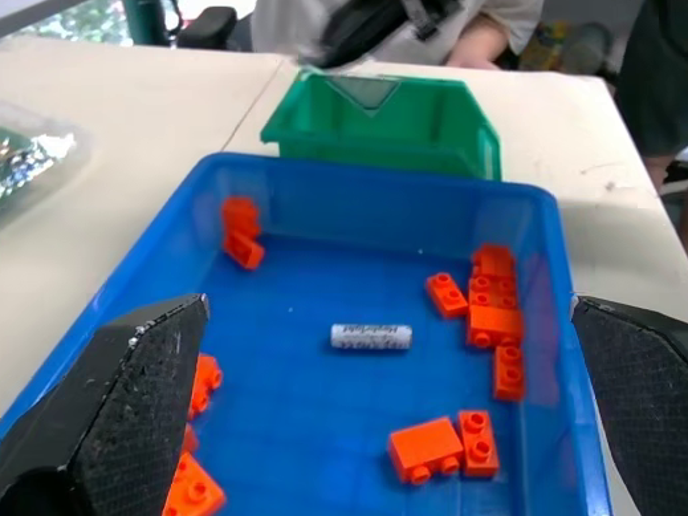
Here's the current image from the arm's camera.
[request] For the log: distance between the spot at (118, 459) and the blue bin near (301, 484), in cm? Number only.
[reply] 20.3
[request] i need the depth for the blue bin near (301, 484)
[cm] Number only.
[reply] 24.8
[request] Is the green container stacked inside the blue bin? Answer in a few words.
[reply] No, it's behind it.
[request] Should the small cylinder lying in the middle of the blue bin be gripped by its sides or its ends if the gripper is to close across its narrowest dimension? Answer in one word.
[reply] Sides
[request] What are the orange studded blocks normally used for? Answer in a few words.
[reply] Building toy structures
